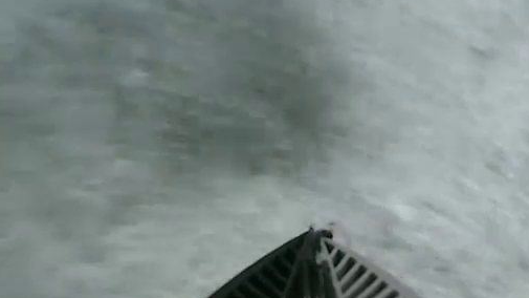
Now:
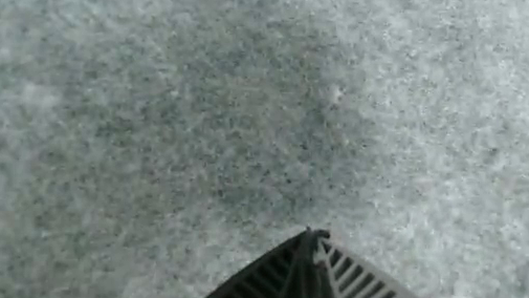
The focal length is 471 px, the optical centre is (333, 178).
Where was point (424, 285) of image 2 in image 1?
hidden
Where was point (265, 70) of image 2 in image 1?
[42, 65]
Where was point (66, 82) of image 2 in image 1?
out of view
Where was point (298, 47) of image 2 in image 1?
[75, 29]
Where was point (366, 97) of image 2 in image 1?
[166, 69]
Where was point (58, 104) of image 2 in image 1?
out of view
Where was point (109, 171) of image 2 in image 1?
out of view
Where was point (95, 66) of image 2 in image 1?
out of view
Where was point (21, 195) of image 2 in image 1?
out of view
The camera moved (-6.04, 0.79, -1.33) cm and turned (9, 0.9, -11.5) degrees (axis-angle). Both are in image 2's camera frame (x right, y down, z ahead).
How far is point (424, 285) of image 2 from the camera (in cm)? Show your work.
In image 1: hidden, so can't triangulate
Depth by eye ≈ 15.6 cm
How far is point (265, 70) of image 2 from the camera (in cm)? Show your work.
In image 1: (42, 65)
Lens distortion: small
Corrected for the turn = (42, 65) rotated by (-9, -0.9, 11.5) degrees = (62, 85)
Shift in x = 62 - 265 = -203 px
Pixels from centre = 62 - 333 = -271 px
Depth = (focal length × move right - pixels from centre × move ahead) / shift = (471 × (-6.04) - (-271) × (-1.33)) / (-203) = (-2844.84 - 360.43) / (-203) = -3205.27 / (-203) = 15.8 cm
